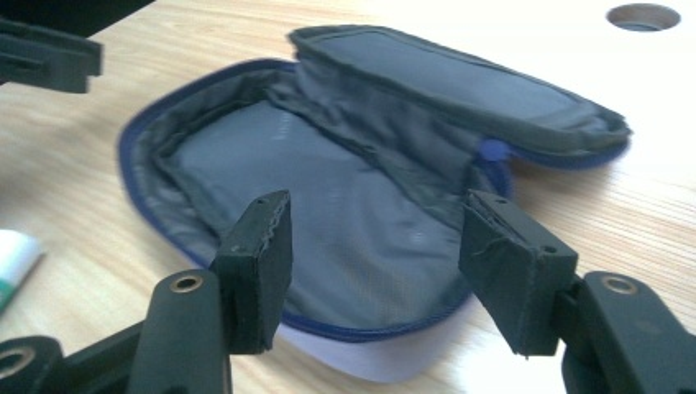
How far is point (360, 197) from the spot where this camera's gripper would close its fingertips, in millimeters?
83

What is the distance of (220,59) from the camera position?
0.342m

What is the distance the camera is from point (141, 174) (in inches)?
7.94

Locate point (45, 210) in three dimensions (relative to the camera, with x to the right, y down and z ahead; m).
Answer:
(-0.206, 0.010, 0.241)

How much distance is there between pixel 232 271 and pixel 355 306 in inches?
3.65

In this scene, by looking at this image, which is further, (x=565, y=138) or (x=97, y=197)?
(x=97, y=197)

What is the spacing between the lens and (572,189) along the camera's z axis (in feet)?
0.615

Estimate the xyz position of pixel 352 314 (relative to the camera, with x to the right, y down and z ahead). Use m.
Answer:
(0.002, 0.049, 0.149)

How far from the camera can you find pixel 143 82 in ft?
1.107

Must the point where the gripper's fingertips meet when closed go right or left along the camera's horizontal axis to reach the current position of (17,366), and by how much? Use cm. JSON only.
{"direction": "left", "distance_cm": 5.6}

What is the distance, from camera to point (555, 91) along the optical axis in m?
0.204

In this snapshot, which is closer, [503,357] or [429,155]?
[503,357]

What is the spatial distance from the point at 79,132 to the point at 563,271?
0.361 meters

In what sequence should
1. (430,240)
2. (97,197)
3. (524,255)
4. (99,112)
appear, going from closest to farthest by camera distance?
(524,255)
(430,240)
(97,197)
(99,112)

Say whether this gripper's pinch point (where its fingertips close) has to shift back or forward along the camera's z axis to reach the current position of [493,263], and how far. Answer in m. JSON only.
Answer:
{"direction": "back", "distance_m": 0.031}

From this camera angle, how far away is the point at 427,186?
191 mm

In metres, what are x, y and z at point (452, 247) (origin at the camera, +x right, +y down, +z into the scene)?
(0.049, 0.024, 0.167)

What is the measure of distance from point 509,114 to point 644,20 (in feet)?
0.717

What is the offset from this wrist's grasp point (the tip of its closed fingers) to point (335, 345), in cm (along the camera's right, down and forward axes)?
(-1.3, 5.0, 2.3)

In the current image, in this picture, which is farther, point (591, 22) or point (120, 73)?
point (120, 73)

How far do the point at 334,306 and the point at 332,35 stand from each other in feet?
0.703

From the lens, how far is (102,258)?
0.206 m

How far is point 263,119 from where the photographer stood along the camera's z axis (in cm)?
25.3

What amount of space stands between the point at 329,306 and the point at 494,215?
0.091m

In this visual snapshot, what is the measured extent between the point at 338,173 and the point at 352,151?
0.019 meters

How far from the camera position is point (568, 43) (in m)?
0.273

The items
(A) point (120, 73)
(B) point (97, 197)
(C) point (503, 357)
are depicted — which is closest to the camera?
(C) point (503, 357)
